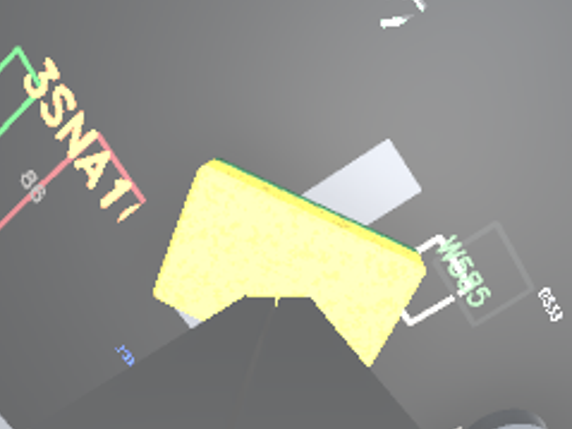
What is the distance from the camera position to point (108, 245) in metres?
0.267

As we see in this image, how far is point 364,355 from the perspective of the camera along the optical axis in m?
0.238

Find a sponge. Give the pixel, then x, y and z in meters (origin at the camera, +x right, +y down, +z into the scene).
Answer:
(286, 257), at (0.000, 0.020, 0.228)

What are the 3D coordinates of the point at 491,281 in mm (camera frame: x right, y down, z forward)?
(108, 36, 246)

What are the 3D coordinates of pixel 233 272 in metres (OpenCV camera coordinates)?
(-0.025, 0.027, 0.234)

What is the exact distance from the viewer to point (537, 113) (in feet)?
0.720

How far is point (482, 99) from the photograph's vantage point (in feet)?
0.727

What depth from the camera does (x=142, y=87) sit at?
9.48 inches

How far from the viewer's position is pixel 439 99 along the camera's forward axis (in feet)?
0.736

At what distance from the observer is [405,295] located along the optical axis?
22.6 centimetres

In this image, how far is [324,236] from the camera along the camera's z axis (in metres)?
0.223
